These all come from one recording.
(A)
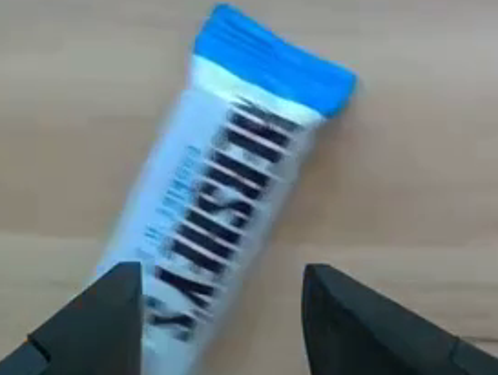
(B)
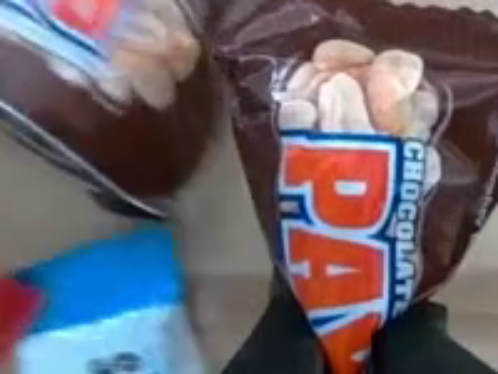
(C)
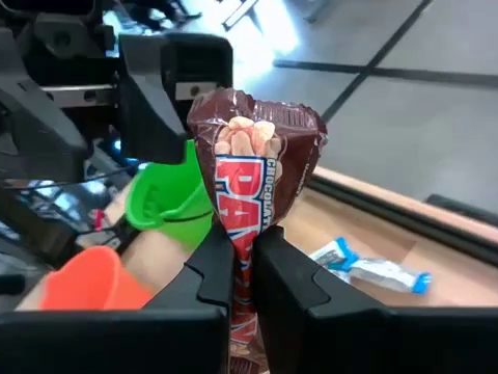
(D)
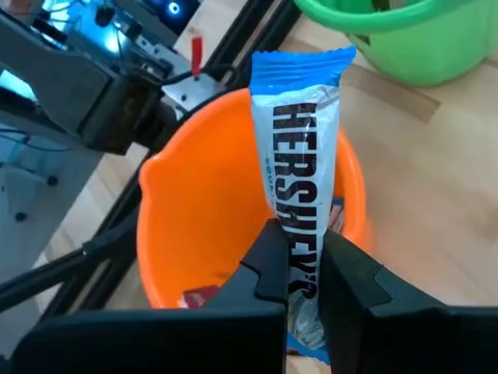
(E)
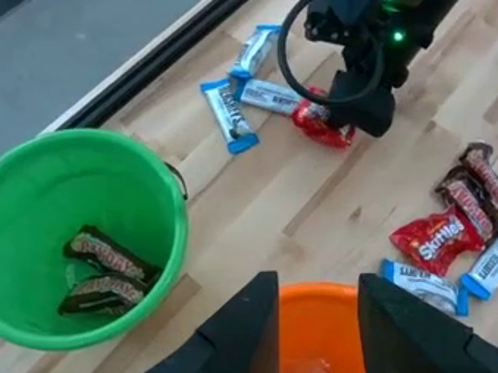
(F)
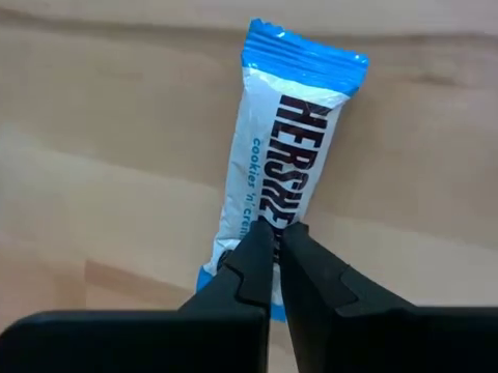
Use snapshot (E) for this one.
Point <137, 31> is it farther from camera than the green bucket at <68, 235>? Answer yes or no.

Yes.

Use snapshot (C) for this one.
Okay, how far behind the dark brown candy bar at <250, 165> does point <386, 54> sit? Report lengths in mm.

1913mm.

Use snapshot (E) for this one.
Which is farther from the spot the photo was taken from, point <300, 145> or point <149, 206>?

Point <300, 145>.

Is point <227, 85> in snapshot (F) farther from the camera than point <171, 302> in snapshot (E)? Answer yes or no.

No.

